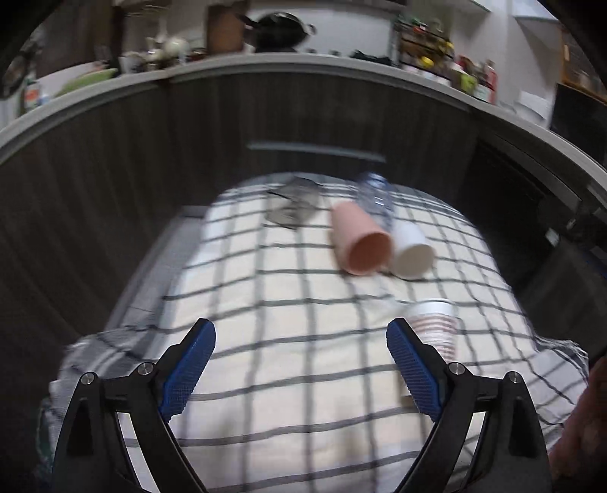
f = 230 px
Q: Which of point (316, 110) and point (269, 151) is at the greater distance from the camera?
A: point (269, 151)
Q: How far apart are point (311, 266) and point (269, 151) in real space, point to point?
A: 76.3 cm
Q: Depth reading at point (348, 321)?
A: 27.1 cm
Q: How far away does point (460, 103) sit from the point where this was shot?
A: 65.0 cm
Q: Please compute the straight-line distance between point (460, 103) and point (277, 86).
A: 76.5 cm
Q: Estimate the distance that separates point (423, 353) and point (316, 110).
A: 93.9 cm
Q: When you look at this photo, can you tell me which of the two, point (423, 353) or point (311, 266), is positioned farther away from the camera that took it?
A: point (311, 266)
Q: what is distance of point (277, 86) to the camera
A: 71.6 cm
